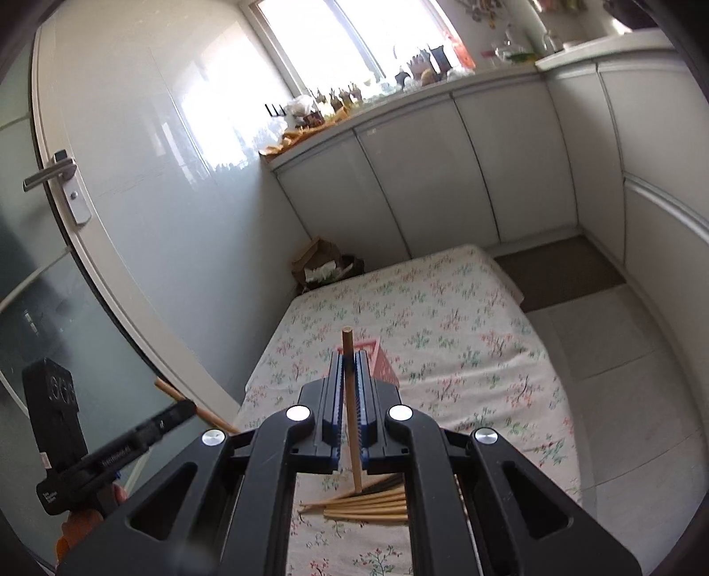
i need the depth for the basket near x=377, y=361
No need to be exact. Tell me briefly.
=> About 36 centimeters.
i need the depth for pixel x=319, y=229
No need to be exact. Tell me briefly.
=> About 118 centimeters.
i need the depth for pixel x=192, y=402
No need to be exact. Tell me briefly.
=> About 19 centimeters.
i need the depth for pixel x=293, y=192
No need to be exact. Tell me briefly.
=> About 110 centimeters.
i need the depth for pixel x=481, y=138
No need to be exact. Tell me briefly.
=> About 79 centimeters.
